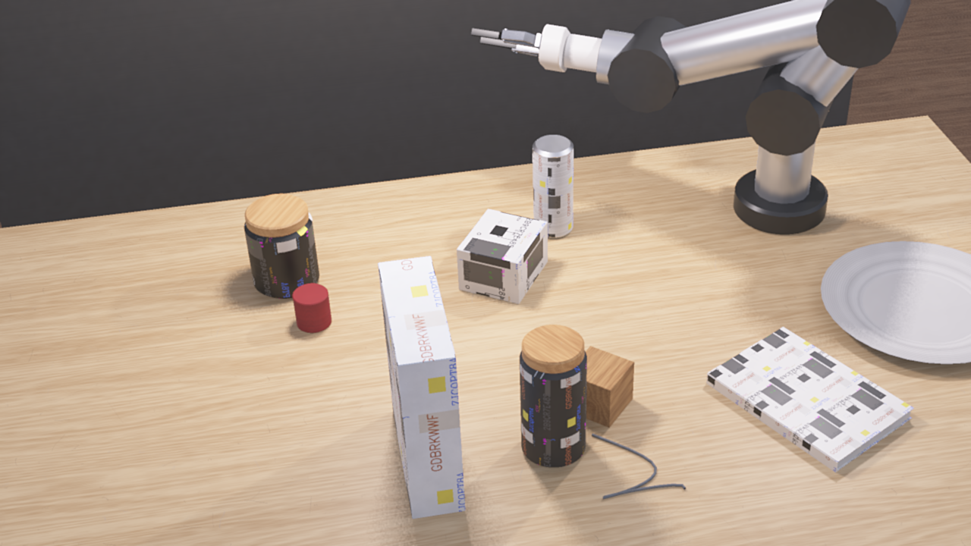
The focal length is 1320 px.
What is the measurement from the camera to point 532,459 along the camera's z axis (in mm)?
1420

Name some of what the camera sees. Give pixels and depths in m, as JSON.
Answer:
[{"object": "cube", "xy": [608, 386], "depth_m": 1.441}]

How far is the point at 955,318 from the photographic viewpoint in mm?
1597

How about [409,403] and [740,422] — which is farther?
[740,422]

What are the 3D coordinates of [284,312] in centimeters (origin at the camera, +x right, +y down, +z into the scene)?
(-25.3, 5.0, 165.7)

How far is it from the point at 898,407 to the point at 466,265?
1.778 ft

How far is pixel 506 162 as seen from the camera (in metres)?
2.251

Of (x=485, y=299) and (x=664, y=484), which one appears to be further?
(x=485, y=299)

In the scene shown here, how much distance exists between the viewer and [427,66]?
2118mm

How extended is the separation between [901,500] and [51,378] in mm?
975

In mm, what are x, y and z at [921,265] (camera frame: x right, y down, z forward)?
(555, -10, 1679)

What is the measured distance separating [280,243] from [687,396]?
528 millimetres

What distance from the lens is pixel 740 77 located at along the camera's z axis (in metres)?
2.232

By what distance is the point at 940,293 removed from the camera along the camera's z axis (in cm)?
163.6

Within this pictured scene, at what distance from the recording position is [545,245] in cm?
170.2

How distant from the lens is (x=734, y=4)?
7.051 feet

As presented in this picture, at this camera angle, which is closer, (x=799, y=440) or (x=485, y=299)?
(x=799, y=440)

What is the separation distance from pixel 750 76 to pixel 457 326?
87.6 centimetres
